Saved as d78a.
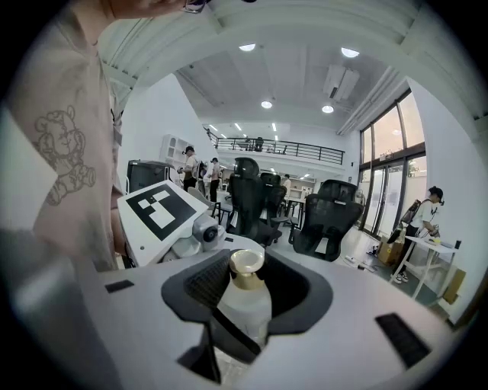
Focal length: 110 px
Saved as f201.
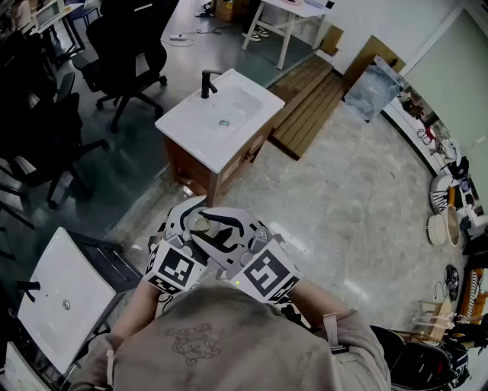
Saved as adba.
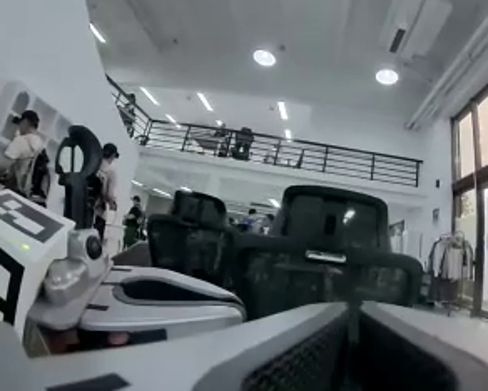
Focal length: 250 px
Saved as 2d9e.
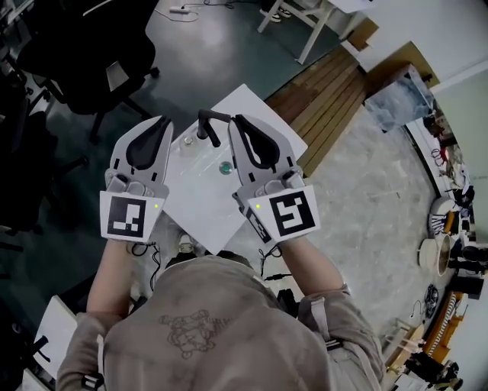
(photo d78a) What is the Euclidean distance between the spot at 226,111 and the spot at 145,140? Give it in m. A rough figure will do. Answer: 5.3 m.
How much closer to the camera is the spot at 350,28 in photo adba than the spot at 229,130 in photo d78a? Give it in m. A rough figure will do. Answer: 2.2 m.
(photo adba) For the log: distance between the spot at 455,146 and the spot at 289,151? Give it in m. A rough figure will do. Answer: 4.1 m.
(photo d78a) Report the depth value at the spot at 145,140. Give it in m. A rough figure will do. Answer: 2.0 m.
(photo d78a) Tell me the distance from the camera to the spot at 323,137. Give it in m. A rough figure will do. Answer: 5.1 m.
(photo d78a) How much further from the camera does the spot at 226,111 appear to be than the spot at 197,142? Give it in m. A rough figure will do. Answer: 2.0 m.
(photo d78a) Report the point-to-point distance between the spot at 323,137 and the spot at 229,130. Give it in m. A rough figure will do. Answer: 5.4 m.
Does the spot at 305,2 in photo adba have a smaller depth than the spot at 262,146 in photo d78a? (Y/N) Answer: Y.
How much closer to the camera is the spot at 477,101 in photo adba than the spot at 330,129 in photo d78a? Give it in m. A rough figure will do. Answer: 1.6 m.
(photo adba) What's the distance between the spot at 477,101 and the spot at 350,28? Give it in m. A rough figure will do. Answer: 3.1 m.
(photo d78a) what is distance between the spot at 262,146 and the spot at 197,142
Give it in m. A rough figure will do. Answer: 3.8 m.
